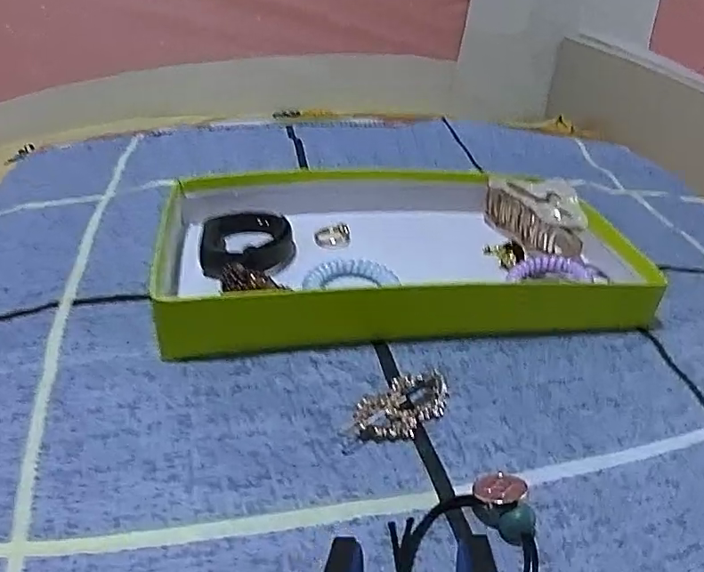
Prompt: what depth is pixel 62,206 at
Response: 38.9 centimetres

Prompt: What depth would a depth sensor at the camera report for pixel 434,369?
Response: 24.5 centimetres

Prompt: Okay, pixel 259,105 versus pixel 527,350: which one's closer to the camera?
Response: pixel 527,350

